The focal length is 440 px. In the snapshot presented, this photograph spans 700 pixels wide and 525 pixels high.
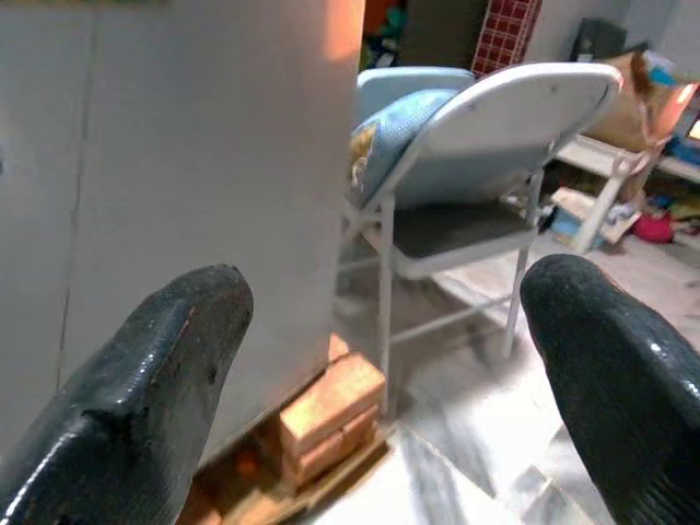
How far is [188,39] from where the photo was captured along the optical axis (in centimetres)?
34.9

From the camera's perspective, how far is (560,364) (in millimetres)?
86

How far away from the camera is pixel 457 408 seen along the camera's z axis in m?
0.996

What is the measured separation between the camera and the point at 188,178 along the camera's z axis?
0.409 m

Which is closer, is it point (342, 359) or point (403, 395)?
point (342, 359)

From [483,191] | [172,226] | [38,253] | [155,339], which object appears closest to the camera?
[155,339]

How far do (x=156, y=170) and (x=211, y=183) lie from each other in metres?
0.062

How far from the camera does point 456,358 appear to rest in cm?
112.1

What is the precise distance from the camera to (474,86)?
61.0 cm

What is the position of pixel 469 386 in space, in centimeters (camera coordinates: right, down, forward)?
(28.0, 30.6, 105.1)

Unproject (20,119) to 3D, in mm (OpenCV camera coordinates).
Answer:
(-218, -91, 288)

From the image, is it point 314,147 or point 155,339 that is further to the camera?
point 314,147

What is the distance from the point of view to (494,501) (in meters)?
0.840

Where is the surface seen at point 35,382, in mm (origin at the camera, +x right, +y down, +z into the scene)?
(-275, 107, 380)

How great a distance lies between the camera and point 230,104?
40.9 centimetres

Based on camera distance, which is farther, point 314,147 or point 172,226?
point 314,147

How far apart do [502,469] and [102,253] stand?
852 millimetres

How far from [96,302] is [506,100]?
1.951 feet

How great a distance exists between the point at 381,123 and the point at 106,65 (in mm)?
438

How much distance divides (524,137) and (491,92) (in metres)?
0.212

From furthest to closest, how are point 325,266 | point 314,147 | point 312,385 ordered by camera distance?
point 312,385
point 325,266
point 314,147

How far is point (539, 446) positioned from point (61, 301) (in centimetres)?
94.0

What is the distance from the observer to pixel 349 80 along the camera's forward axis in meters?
0.521
